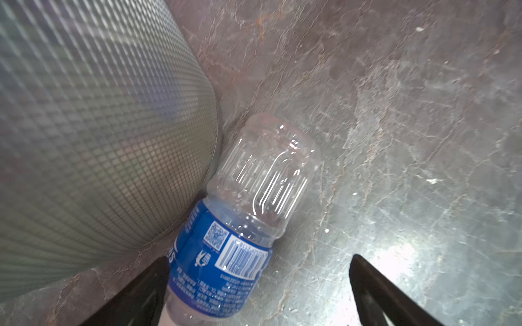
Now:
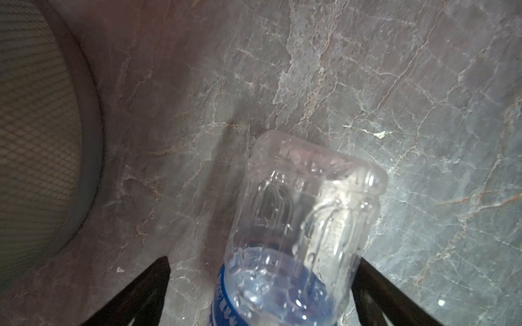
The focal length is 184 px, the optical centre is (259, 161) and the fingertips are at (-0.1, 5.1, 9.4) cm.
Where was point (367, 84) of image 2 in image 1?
[418, 142]
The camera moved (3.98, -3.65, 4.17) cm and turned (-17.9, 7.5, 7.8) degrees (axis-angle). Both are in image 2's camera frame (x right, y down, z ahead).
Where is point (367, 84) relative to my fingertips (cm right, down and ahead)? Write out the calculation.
In image 1: (418, 142)
Lens distortion: small, but non-square pixels can throw off triangulation
Depth: about 11.9 cm
Right of the camera: about 7.1 cm
Down from the camera: about -4.7 cm
From the fingertips = (right, down, depth) - fingertips = (7.1, -4.7, 11.9) - (-0.1, 5.1, 9.4) = (7.2, -9.8, 2.5) cm
Between the fingers? no
